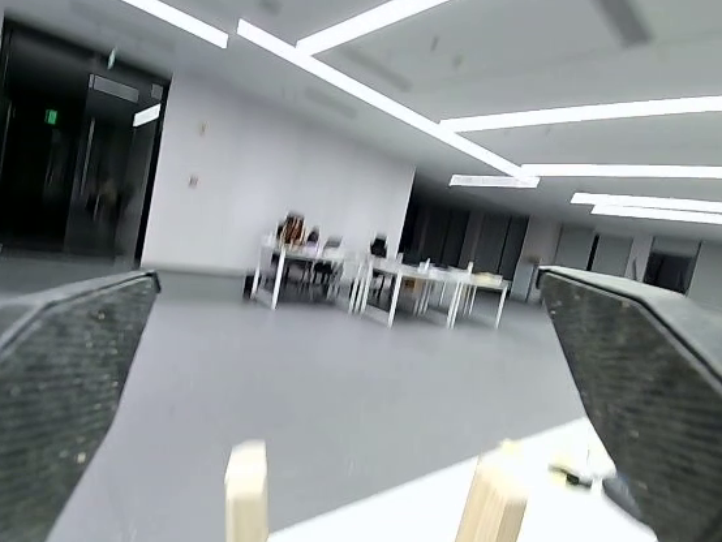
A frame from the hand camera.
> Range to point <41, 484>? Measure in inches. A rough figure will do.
3 inches
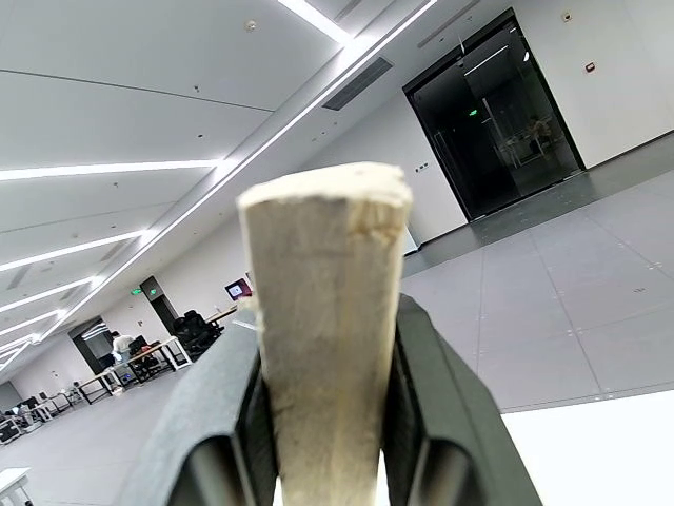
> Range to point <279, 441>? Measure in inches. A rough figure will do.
3 inches
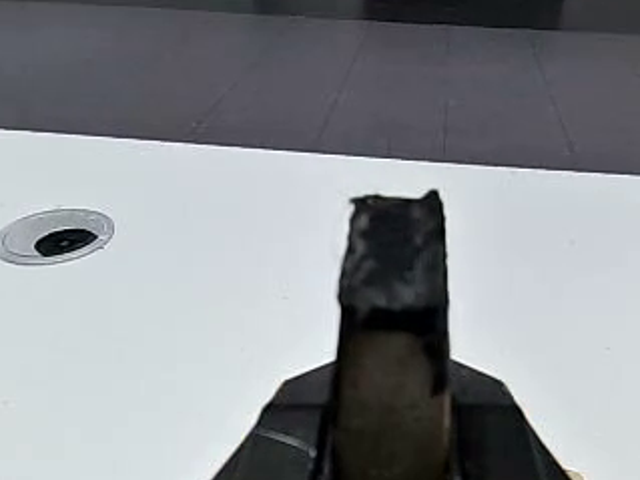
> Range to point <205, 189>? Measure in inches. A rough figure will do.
14 inches
